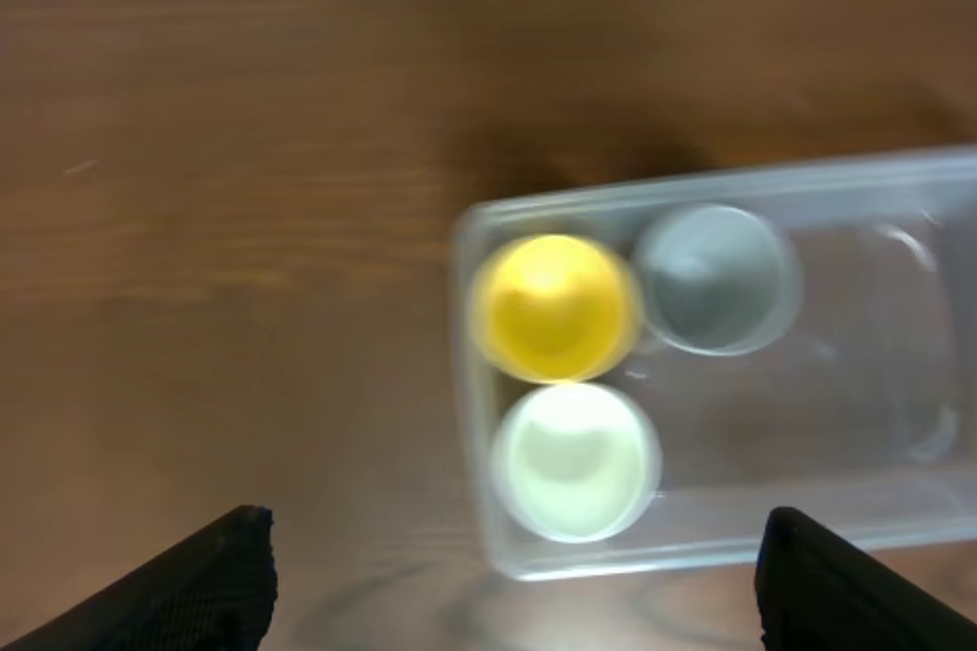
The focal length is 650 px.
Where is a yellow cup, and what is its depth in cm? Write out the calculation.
Position in the image: (552, 292)
Opposite edges: (470, 309), (636, 309)
Span in pixels = 636 - 470 = 166 px
Real span ≈ 8.5 cm
Depth = focal length · real span / span in pixels = 650 · 8.5 / 166 = 33.3 cm
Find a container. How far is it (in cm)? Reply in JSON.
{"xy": [926, 420], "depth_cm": 41.4}
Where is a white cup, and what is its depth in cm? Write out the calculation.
Position in the image: (574, 448)
Opposite edges: (576, 384), (576, 542)
Span in pixels = 542 - 384 = 158 px
Real span ≈ 7.7 cm
Depth = focal length · real span / span in pixels = 650 · 7.7 / 158 = 31.7 cm
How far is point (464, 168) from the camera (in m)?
0.426
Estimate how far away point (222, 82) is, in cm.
43.0
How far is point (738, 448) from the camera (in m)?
0.413
